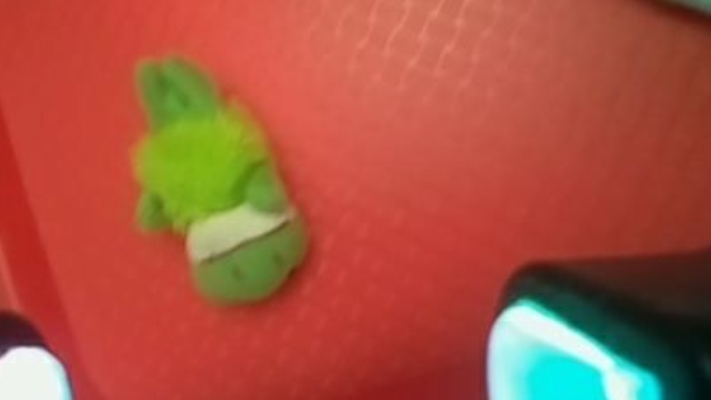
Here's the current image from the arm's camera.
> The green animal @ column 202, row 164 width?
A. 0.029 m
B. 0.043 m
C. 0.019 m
B. 0.043 m
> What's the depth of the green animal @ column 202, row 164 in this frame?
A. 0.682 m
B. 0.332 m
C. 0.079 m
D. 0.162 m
D. 0.162 m
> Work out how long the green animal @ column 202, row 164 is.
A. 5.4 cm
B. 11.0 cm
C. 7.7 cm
C. 7.7 cm
